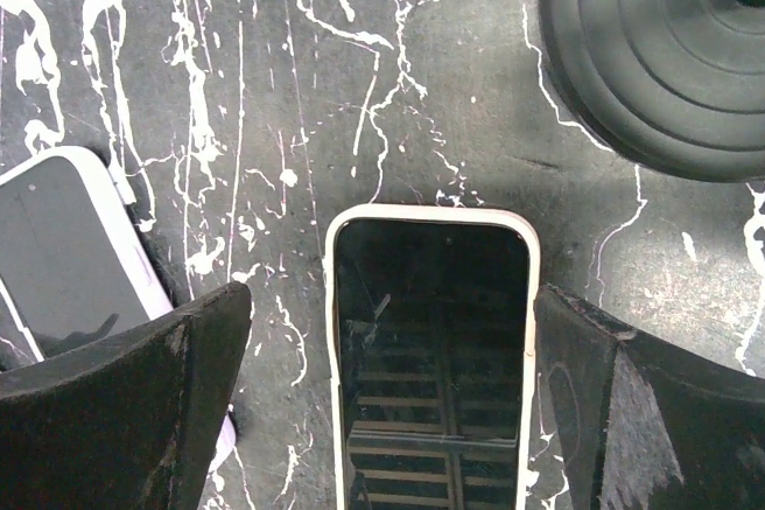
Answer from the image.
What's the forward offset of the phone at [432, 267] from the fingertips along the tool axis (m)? 0.023 meters
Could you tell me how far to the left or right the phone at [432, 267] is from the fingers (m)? Right 0.013 meters
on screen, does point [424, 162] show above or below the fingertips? Above
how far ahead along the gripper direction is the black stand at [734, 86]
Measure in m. 0.034 meters
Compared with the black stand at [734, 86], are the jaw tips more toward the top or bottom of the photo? Bottom
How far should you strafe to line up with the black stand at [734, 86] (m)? Right 0.094 meters
